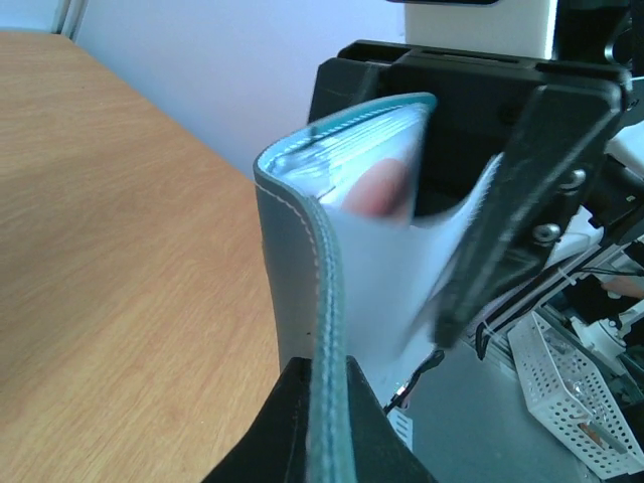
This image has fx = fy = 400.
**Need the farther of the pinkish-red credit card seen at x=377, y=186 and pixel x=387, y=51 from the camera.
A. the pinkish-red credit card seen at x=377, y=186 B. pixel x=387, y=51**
B

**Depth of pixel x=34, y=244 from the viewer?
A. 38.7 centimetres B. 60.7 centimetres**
A

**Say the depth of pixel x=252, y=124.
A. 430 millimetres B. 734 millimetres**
B

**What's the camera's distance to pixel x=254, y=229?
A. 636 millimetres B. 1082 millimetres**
A

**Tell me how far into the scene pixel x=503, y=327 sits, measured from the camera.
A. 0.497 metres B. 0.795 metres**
B

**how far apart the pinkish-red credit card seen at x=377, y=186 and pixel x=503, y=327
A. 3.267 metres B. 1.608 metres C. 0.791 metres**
C

